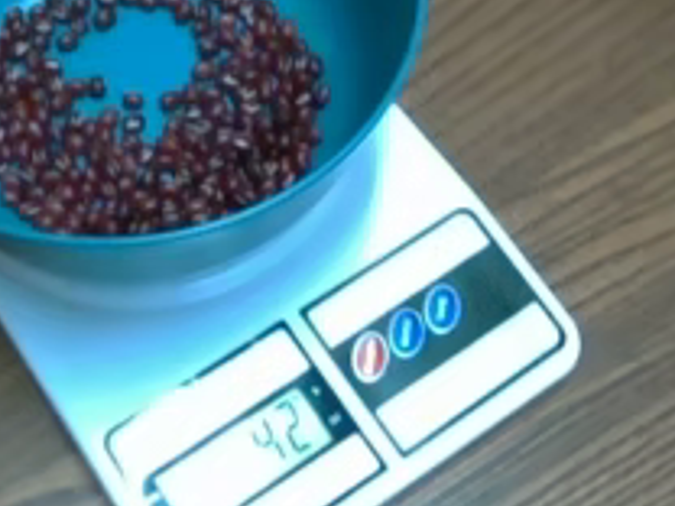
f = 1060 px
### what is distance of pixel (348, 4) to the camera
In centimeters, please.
Approx. 34.2 centimeters.

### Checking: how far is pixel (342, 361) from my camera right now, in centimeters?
Approx. 33.2 centimeters.

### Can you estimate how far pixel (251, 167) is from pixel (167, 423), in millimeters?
Approx. 83 millimeters.

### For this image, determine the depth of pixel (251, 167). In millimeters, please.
Approx. 329 millimeters.

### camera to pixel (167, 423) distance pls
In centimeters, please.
Approx. 31.7 centimeters.

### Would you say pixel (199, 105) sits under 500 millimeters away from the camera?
Yep.

